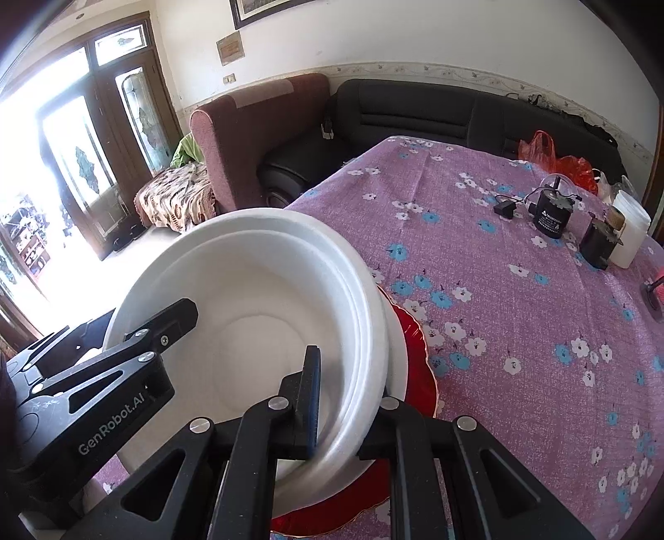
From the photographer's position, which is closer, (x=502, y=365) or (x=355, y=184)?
(x=502, y=365)

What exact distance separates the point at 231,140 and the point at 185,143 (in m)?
1.399

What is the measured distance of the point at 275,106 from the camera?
109.6 centimetres

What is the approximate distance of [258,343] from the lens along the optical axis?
147 mm

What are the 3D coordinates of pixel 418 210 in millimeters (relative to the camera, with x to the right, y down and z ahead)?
(127, -107, 330)

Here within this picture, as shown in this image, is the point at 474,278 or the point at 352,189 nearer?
the point at 474,278

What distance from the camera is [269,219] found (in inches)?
5.03

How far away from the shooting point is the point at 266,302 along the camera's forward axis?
15.2cm

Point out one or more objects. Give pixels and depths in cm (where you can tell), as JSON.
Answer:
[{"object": "red plate", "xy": [415, 353], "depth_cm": 15.4}, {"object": "white jar", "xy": [631, 232]}, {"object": "purple flowered cloth", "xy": [518, 270], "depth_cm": 23.7}, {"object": "white bowls", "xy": [257, 299], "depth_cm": 15.3}]

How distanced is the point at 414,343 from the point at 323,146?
4.484 feet

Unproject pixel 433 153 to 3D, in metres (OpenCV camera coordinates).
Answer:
(0.231, -0.293, 0.471)

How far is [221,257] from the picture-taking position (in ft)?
0.463

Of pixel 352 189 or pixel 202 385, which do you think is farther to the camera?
pixel 352 189

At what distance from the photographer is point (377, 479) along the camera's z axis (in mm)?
110

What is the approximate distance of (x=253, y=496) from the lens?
40 millimetres

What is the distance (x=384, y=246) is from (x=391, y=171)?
21.5 centimetres

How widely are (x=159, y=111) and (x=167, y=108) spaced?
0.368ft

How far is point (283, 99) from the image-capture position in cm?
111.1
